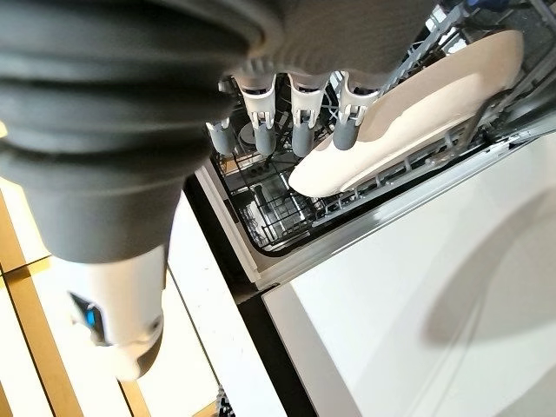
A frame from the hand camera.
### how far away is the spot at (530, 248) from the camera in this shot
Roughly is fine.
approx. 366 millimeters

### Depth to the spot at (468, 327), please. Roughly is fine.
approx. 315 millimeters

### I'm checking: the spot at (292, 312) further than 490 millimeters from the camera?
no

